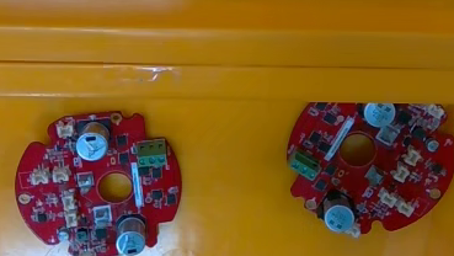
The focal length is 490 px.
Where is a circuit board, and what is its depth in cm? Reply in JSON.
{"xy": [55, 190], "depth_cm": 26.7}
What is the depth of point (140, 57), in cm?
19.4
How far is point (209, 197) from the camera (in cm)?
28.4
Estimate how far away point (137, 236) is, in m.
0.269
